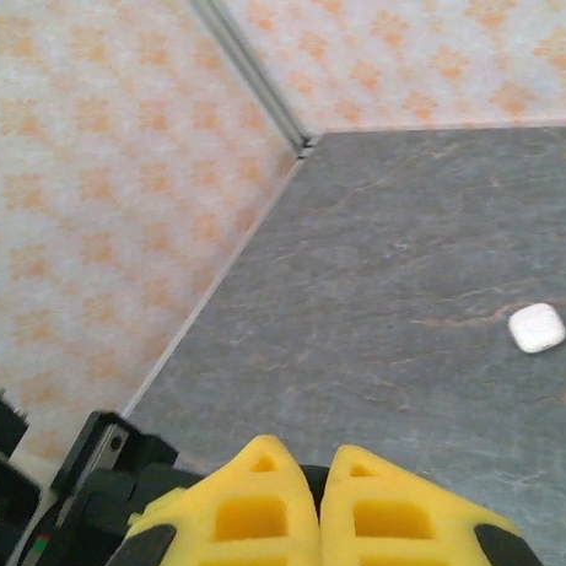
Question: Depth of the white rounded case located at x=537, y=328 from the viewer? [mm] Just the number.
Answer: 454

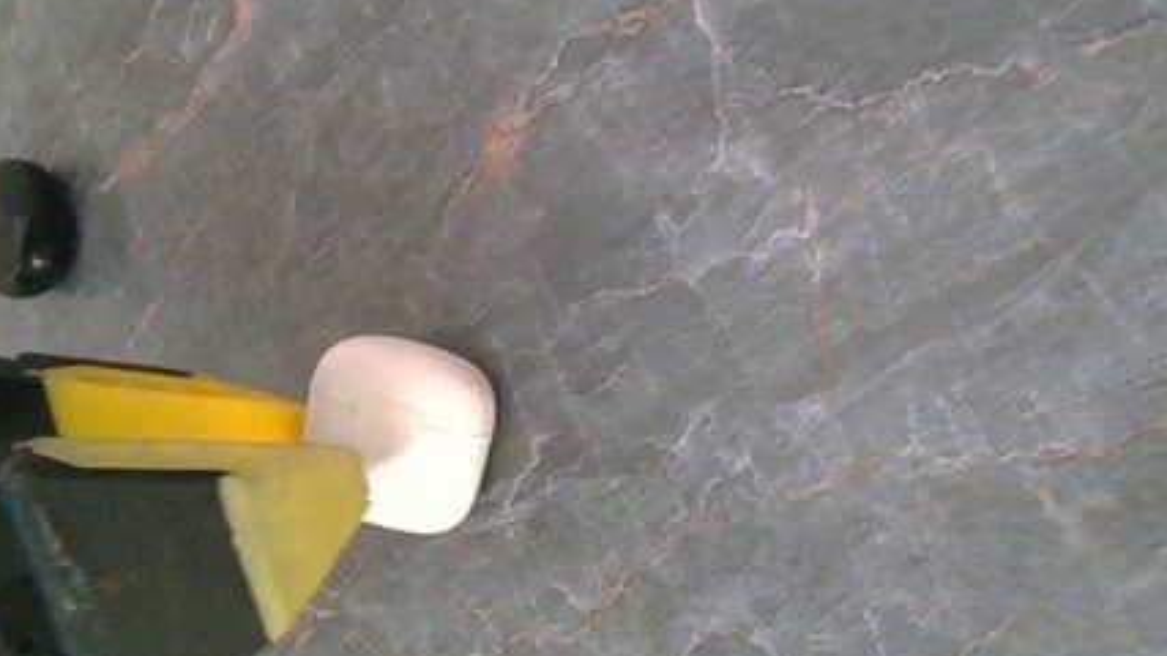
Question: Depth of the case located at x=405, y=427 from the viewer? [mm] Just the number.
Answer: 252

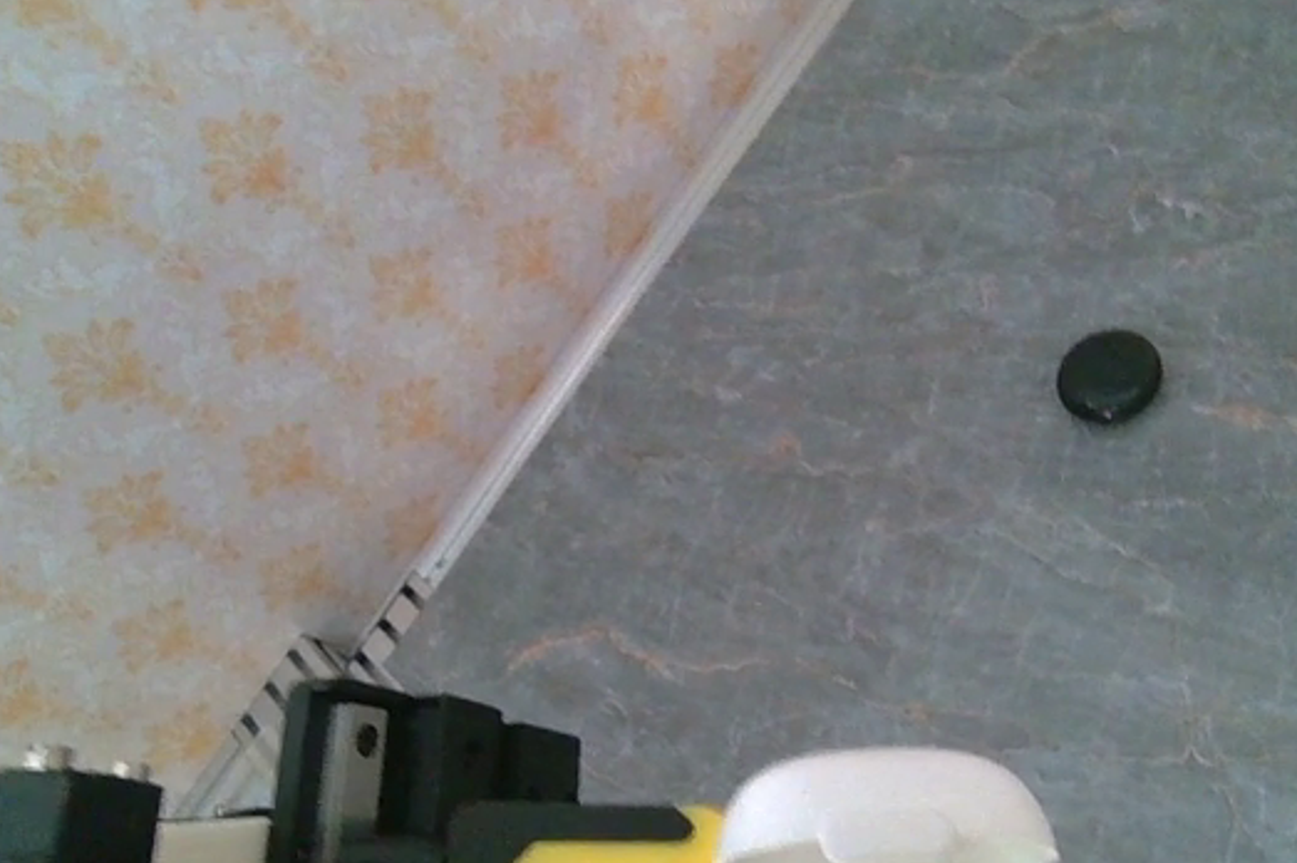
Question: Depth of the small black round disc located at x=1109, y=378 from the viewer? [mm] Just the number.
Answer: 473

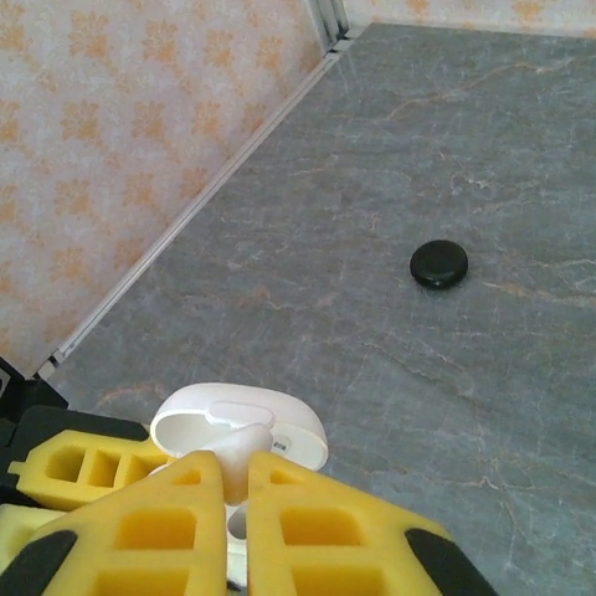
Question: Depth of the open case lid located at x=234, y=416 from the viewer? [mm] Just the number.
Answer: 120

